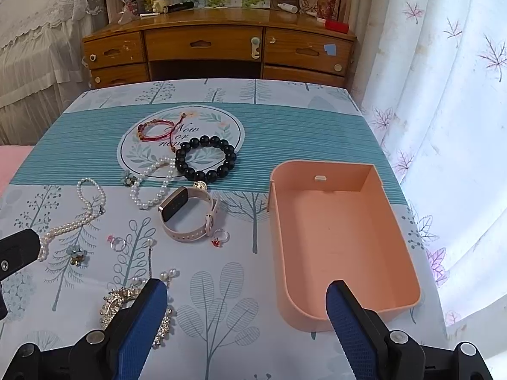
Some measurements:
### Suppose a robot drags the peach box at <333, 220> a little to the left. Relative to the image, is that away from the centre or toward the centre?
toward the centre

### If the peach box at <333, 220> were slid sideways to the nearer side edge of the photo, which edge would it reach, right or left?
right

